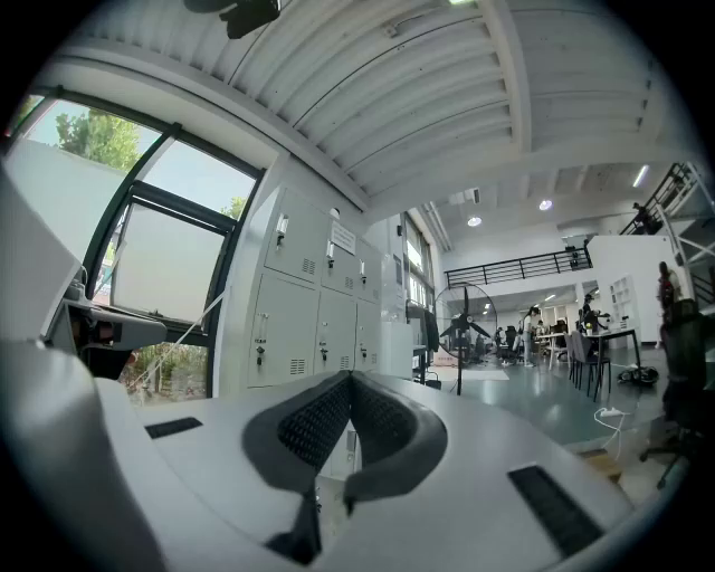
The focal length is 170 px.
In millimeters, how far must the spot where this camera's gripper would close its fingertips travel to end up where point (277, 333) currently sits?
580

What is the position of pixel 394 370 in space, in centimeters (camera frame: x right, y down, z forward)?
(30.0, 60.8, 115.3)

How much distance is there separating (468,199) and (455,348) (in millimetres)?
5070

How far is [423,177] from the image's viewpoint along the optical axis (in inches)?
61.28

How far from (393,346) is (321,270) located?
30.45 inches

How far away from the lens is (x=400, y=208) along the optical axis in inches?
72.19

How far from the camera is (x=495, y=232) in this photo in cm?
478.3

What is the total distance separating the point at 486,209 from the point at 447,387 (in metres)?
5.616

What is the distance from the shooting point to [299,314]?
27.03 inches

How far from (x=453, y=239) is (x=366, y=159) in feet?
19.068

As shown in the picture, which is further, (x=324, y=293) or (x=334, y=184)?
(x=334, y=184)

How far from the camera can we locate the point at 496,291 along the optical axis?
4795 mm

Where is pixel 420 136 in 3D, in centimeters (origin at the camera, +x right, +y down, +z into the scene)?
(62.2, -141.9, 120.2)

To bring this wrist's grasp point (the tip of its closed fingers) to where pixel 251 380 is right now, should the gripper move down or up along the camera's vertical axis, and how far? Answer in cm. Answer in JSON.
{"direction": "down", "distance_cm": 26.6}

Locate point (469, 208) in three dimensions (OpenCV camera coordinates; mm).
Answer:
(3851, -2663, 4665)

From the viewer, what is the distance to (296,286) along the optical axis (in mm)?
695

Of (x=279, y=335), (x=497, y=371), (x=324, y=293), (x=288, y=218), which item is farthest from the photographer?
(x=497, y=371)

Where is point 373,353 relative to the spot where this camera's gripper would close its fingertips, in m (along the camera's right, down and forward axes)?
(0.135, 0.378, 0.955)

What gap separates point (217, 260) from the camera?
102.4cm

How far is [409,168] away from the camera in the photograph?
1559 mm

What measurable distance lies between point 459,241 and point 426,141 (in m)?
5.610

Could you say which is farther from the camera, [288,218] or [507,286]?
[507,286]

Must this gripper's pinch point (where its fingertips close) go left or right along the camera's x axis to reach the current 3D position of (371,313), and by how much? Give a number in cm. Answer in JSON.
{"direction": "right", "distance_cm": 12.1}

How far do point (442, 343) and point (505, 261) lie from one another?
17.615 feet

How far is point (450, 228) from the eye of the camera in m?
5.854

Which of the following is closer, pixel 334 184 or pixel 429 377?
pixel 334 184

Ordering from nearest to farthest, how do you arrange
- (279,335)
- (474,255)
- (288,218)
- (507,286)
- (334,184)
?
1. (279,335)
2. (288,218)
3. (334,184)
4. (507,286)
5. (474,255)
